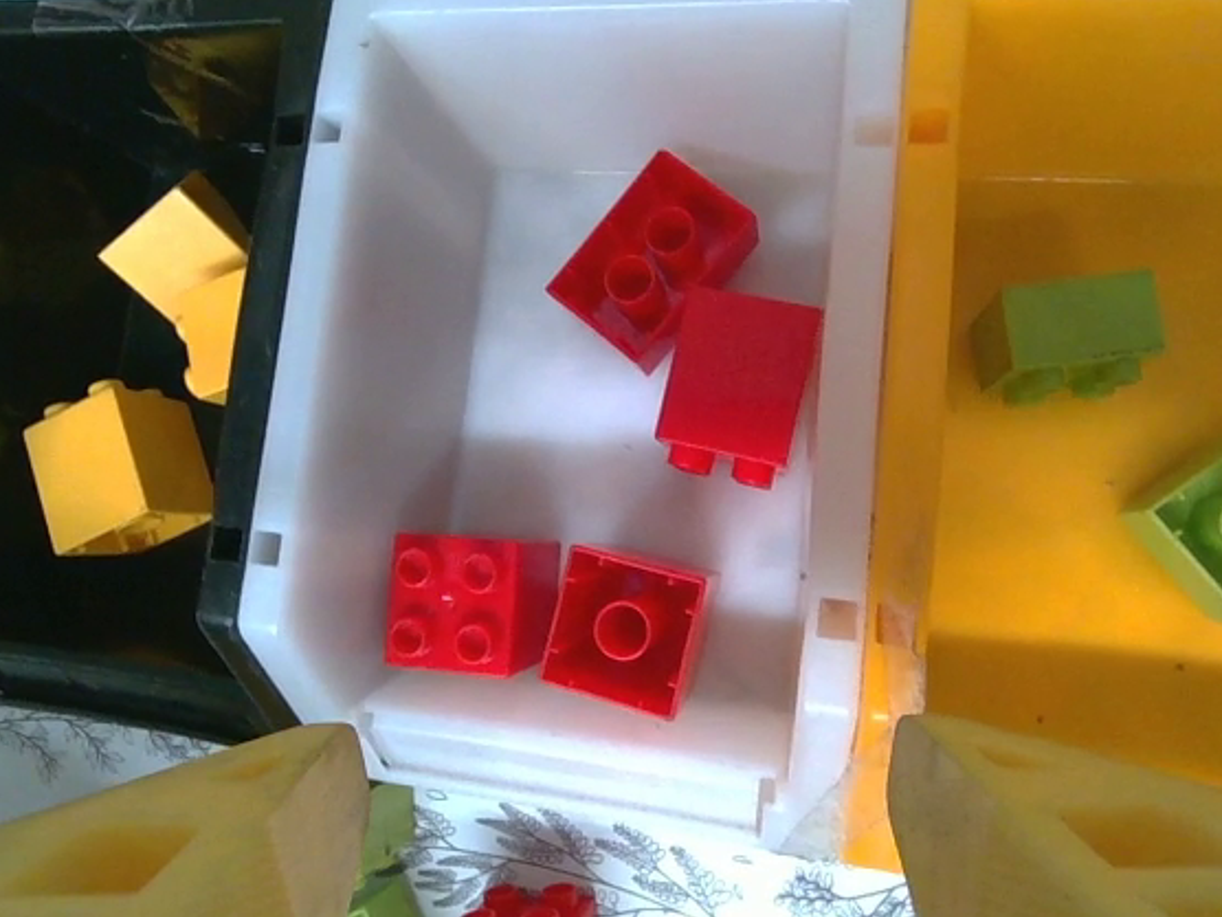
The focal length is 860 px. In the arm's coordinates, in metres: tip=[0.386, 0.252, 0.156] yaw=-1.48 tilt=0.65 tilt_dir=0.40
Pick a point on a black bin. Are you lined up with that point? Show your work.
Black bin: pixel (62, 115)
Spot straight below the gripper: (742, 656)
Offset right in the picture ≈ -0.182 m
Offset up in the picture ≈ 0.153 m
Picture right, in the arm's axes = (cos(yaw), sin(yaw)) = (cos(-1.48), sin(-1.48)) = (0.091, -0.996)
Picture up, in the arm's axes = (-sin(yaw), cos(yaw)) = (0.996, 0.091)
Move = offset right · picture right + offset up · picture up = -0.182 · (0.091, -0.996) + 0.153 · (0.996, 0.091) = (0.136, 0.195) m
New position = tip + move = (0.386, 0.252) + (0.136, 0.195) = (0.522, 0.447) m
Length of the move = √(0.136² + 0.195²) = 0.238 m
Lined up (within 0.02 m)? 0.238 ≥ 0.02, so no
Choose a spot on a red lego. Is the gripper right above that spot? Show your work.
Red lego: pixel (678, 234)
Spot straight below the gripper: (742, 656)
Offset right in the picture ≈ -0.009 m
Offset up in the picture ≈ 0.103 m
Picture right, in the arm's axes = (cos(yaw), sin(yaw)) = (cos(-1.48), sin(-1.48)) = (0.091, -0.996)
Picture up, in the arm's axes = (-sin(yaw), cos(yaw)) = (0.996, 0.091)
Move = offset right · picture right + offset up · picture up = -0.009 · (0.091, -0.996) + 0.103 · (0.996, 0.091) = (0.102, 0.018) m
New position = tip + move = (0.386, 0.252) + (0.102, 0.018) = (0.488, 0.270) m
Length of the move = √(0.102² + 0.018²) = 0.104 m
Lined up (within 0.02 m)? 0.104 ≥ 0.02, so no
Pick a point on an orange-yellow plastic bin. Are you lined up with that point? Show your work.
Orange-yellow plastic bin: pixel (1111, 104)
Spot straight below the gripper: (742, 656)
Offset right in the picture ≈ 0.087 m
Offset up in the picture ≈ 0.117 m
Picture right, in the arm's axes = (cos(yaw), sin(yaw)) = (cos(-1.48), sin(-1.48)) = (0.091, -0.996)
Picture up, in the arm's axes = (-sin(yaw), cos(yaw)) = (0.996, 0.091)
Move = offset right · picture right + offset up · picture up = 0.087 · (0.091, -0.996) + 0.117 · (0.996, 0.091) = (0.124, -0.076) m
New position = tip + move = (0.386, 0.252) + (0.124, -0.076) = (0.510, 0.176) m
Length of the move = √(0.124² + (-0.076)²) = 0.145 m
Lined up (within 0.02 m)? 0.145 ≥ 0.02, so no
